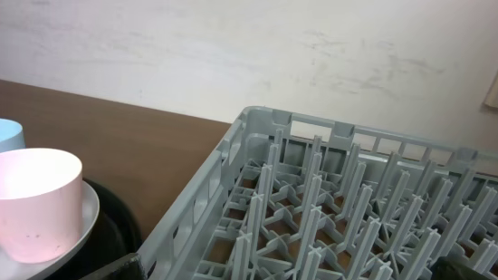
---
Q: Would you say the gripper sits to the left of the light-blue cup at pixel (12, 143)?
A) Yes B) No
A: B
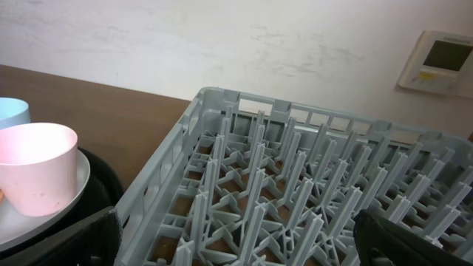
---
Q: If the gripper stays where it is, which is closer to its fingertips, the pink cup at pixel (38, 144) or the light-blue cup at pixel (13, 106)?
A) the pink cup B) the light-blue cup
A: A
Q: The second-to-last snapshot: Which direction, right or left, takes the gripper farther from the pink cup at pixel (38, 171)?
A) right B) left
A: A
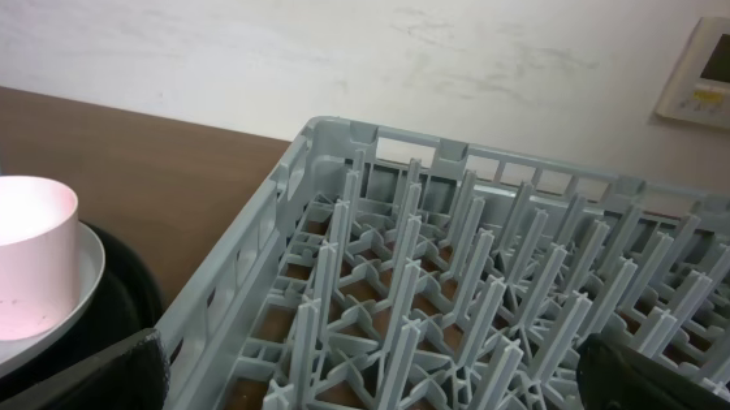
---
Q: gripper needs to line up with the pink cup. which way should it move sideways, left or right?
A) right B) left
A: B
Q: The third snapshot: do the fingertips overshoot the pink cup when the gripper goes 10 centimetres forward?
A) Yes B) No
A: B
